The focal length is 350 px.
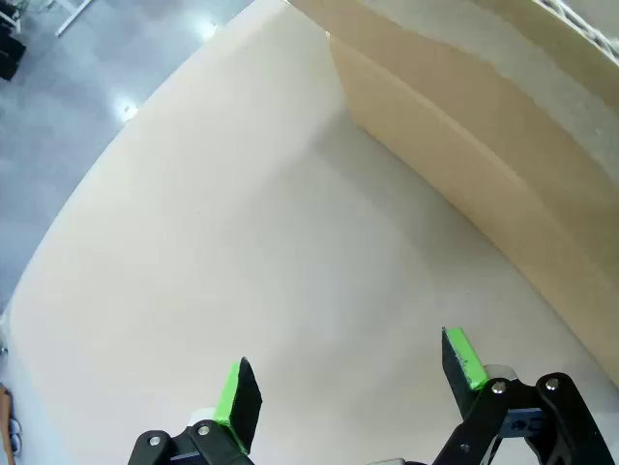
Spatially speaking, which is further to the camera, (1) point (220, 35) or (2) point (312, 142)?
(1) point (220, 35)

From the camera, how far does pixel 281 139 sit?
0.893ft

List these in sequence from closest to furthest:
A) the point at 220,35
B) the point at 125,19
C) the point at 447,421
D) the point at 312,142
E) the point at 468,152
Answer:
the point at 468,152 < the point at 447,421 < the point at 312,142 < the point at 220,35 < the point at 125,19

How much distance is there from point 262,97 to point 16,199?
224.1cm

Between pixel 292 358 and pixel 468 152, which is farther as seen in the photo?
pixel 292 358

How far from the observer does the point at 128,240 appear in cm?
29.7

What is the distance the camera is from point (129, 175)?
1.004 feet

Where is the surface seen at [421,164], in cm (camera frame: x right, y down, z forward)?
(7.6, -4.8, 22.4)

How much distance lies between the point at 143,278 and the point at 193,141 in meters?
0.129

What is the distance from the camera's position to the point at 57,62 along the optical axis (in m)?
1.754

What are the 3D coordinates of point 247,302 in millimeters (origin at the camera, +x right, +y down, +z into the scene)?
(-46, 51, 262)

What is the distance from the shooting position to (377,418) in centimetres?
22.8

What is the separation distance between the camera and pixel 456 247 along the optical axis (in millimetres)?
231

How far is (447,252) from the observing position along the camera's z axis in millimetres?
233

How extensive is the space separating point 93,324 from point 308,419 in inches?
9.00

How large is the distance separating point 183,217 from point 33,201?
1.977 meters

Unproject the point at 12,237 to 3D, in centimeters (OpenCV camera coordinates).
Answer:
(-182.2, 0.9, 160.4)

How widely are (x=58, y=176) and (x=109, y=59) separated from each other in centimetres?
71.8

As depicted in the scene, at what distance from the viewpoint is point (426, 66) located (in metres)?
0.115

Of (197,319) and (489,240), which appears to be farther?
(197,319)

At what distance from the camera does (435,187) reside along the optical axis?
235 millimetres

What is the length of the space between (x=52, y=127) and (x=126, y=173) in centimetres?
197.9

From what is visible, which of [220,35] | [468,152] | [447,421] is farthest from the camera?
[220,35]
